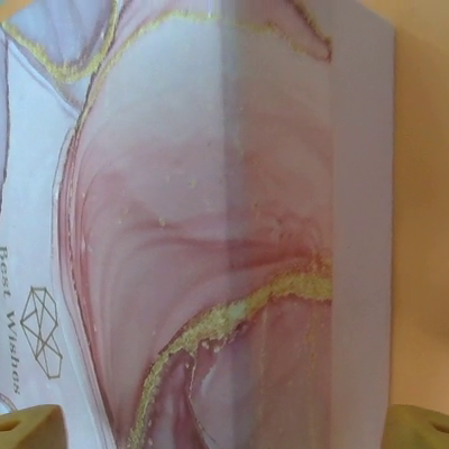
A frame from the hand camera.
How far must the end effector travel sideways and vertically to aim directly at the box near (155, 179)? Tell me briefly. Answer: Just 1.2 cm left and 5.3 cm up.
